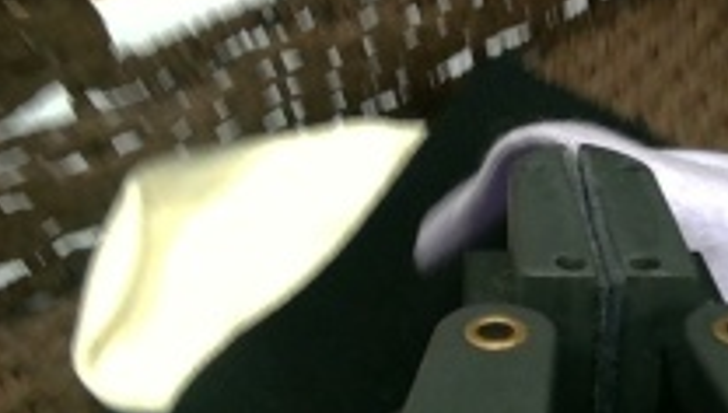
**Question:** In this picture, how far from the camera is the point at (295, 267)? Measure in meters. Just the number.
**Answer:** 0.203

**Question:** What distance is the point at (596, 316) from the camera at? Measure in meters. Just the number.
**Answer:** 0.080

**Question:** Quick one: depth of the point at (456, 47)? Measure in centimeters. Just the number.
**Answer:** 24.3

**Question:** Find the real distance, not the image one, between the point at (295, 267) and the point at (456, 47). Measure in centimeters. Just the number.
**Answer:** 9.1

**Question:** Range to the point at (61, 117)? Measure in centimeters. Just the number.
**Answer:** 19.3

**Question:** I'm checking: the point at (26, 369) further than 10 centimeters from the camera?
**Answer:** yes

